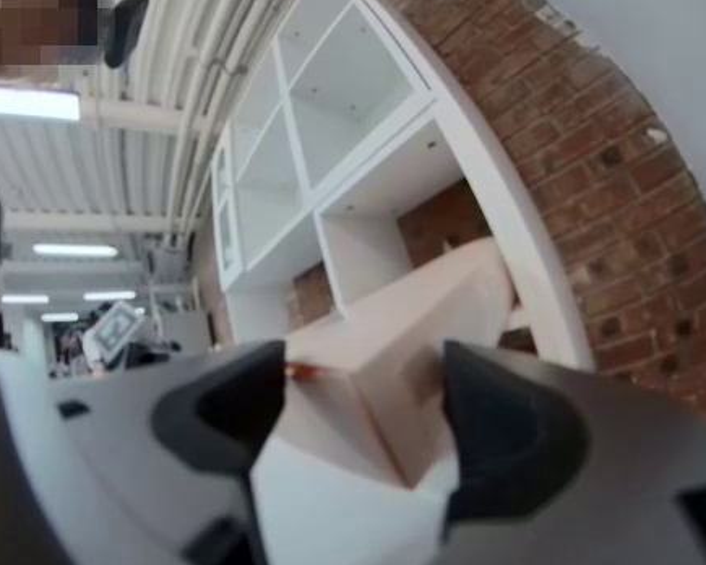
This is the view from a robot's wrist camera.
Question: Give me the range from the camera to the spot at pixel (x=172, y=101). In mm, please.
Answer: 1373mm from the camera.

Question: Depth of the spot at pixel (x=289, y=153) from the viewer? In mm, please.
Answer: 679mm from the camera.

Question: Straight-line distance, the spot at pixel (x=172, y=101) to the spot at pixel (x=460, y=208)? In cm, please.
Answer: It's about 228.5cm.

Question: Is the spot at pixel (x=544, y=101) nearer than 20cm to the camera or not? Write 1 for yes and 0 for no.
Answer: 0

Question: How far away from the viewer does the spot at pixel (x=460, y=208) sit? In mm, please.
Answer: It's 523mm away.

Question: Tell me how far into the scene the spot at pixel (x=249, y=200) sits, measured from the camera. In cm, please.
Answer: The depth is 78.1cm.

